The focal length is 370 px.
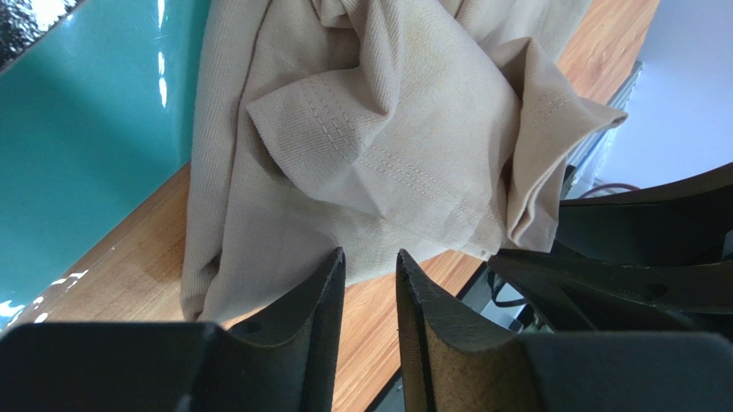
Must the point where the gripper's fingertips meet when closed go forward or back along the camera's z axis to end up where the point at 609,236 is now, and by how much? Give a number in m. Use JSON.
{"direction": "forward", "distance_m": 0.049}

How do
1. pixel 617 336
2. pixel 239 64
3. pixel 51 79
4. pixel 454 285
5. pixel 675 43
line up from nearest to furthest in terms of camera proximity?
pixel 617 336
pixel 51 79
pixel 239 64
pixel 454 285
pixel 675 43

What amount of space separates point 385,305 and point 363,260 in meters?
0.12

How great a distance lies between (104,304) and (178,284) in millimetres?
21

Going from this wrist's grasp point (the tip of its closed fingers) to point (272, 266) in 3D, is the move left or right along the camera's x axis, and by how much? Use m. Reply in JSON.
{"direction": "left", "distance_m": 0.033}

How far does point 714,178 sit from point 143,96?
0.711 ft

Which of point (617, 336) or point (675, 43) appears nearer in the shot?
point (617, 336)

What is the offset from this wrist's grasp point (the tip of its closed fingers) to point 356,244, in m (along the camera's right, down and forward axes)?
(-0.005, -0.005, 0.000)

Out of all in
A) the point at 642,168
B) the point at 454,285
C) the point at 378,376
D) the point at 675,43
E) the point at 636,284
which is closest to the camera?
the point at 636,284

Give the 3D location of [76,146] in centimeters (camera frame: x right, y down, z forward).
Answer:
(-6.6, -1.4, 8.2)

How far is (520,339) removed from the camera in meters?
0.04

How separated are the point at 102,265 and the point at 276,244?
0.05 meters

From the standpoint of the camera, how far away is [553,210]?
0.611 feet

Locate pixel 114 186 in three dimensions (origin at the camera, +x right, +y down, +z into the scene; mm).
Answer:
(-64, -6, 92)

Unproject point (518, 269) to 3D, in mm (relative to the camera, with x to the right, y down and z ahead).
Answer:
(73, 29, 184)

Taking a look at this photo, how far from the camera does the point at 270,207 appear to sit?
0.12 metres

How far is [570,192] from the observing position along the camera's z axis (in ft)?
2.04

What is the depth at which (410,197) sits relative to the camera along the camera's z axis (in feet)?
0.47

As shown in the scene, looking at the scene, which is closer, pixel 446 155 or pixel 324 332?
pixel 324 332

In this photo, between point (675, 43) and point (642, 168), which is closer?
point (675, 43)

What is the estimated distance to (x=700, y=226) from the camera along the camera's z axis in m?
0.17

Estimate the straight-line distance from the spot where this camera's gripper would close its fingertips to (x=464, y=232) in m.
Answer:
0.05

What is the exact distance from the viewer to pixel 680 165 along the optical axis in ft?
2.06

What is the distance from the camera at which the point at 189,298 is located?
0.12 meters

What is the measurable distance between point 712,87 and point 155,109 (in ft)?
2.30

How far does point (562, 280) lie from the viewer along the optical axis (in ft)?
0.55

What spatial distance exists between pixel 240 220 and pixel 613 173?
2.674 feet
